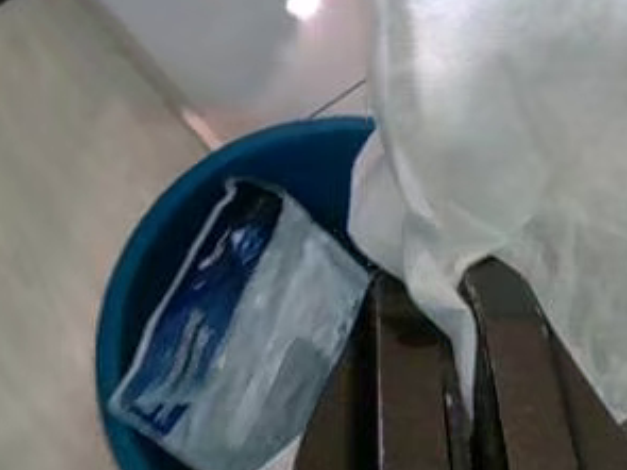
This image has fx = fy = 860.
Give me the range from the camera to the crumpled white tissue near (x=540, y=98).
9.9 cm
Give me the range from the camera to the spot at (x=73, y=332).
82.2 cm
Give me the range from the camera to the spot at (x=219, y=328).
54.6 cm
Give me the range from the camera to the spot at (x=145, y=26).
96.7 cm
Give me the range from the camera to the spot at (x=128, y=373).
49.9 cm
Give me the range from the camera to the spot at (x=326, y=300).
61.5 cm
